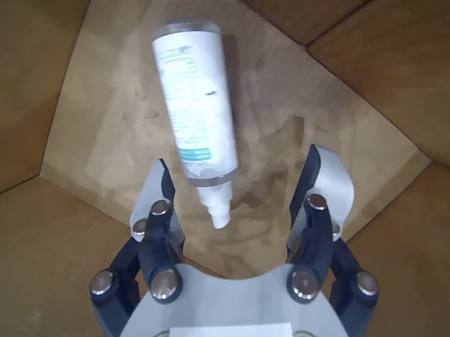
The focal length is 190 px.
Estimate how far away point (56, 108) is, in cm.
15.3
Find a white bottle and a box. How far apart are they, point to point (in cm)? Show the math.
White bottle: pixel (194, 97), depth: about 9.9 cm
Box: pixel (390, 0), depth: about 5.3 cm
Difference across the image: about 7.4 cm
Depth difference = 9.9 - 5.3 = 4.6 cm
Distance = sqrt(difference across the image^2 + depth difference^2) = sqrt(7.4^2 + 4.6^2) = 8.7 cm
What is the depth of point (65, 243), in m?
0.149
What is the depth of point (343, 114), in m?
0.144
